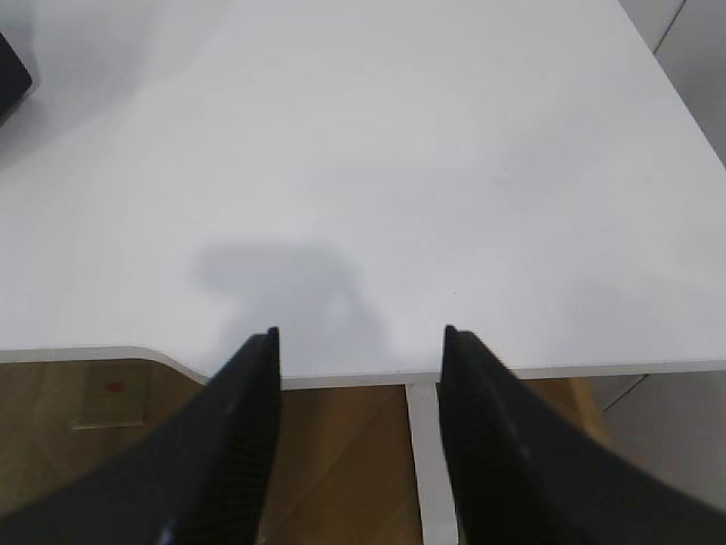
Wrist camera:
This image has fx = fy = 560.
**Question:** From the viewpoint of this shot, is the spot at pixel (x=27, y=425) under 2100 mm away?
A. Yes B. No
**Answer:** A

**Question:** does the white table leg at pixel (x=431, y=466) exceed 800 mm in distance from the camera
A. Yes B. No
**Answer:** A

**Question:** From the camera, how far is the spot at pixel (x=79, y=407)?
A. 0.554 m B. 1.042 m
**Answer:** B

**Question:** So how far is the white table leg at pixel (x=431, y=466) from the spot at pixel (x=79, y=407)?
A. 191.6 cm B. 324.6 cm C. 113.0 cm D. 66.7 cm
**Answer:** D

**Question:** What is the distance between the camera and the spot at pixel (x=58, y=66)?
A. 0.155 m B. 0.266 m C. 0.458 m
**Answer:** C

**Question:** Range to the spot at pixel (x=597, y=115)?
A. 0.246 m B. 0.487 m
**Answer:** B

